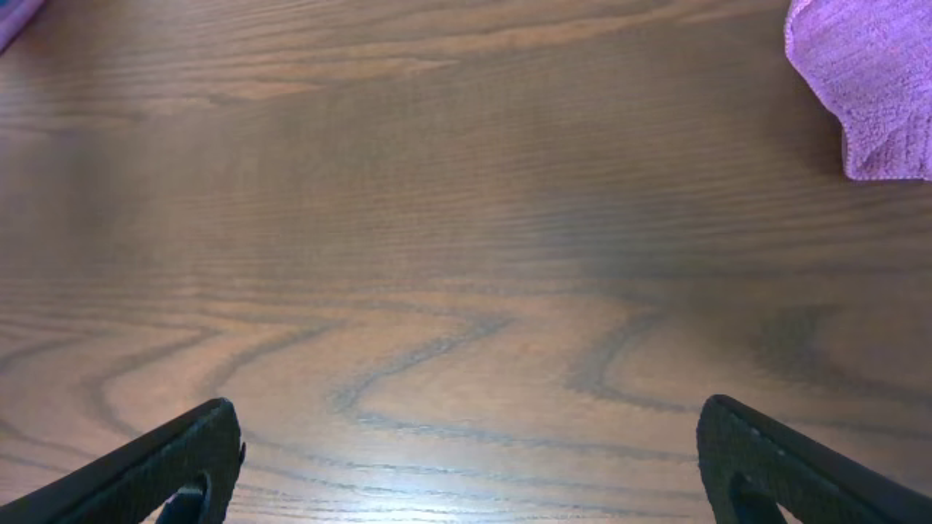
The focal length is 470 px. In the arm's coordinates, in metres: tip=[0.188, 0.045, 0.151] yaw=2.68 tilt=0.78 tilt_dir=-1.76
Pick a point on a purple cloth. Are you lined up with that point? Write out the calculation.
Purple cloth: pixel (859, 41)
Spot straight below the gripper: (543, 423)
Error right in the picture ≈ 0.175 m
Error up in the picture ≈ 0.190 m
Picture right, in the arm's axes = (cos(yaw), sin(yaw)) = (cos(2.68), sin(2.68)) = (-0.895, 0.445)
Picture up, in the arm's axes = (-sin(yaw), cos(yaw)) = (-0.445, -0.895)
Move = error right * picture right + error up * picture up = 0.175 * (-0.895, 0.445) + 0.190 * (-0.445, -0.895) = (-0.241, -0.092) m
Target = tip + move = (0.188, 0.045) + (-0.241, -0.092) = (-0.053, -0.047) m
Distance to move = sqrt((-0.241)^2 + (-0.092)^2) = 0.258 m
Lined up (within 0.02 m)? 0.258 >= 0.02, so no
